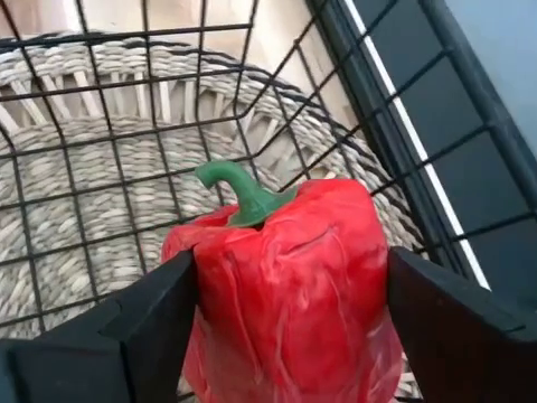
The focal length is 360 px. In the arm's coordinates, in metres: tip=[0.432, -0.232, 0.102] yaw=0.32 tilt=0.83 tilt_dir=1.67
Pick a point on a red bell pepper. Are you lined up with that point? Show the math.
Red bell pepper: at (294, 341)
Going straight down, the gripper lands at: (286, 264)
Gap right in the picture ≈ -0.003 m
Gap up in the picture ≈ -0.023 m
Picture right, in the arm's axes = (cos(yaw), sin(yaw)) = (cos(0.32), sin(0.32)) = (0.949, 0.315)
Picture up, in the arm's axes = (-sin(yaw), cos(yaw)) = (-0.315, 0.949)
Move = gap right * picture right + gap up * picture up = -0.003 * (0.949, 0.315) + (-0.023) * (-0.315, 0.949) = (0.004, -0.023) m
New position = tip + move = (0.432, -0.232) + (0.004, -0.023) = (0.436, -0.255) m
Distance to move = sqrt(0.004^2 + (-0.023)^2) = 0.023 m
Lined up (within 0.02 m)? 0.023 >= 0.02, so no
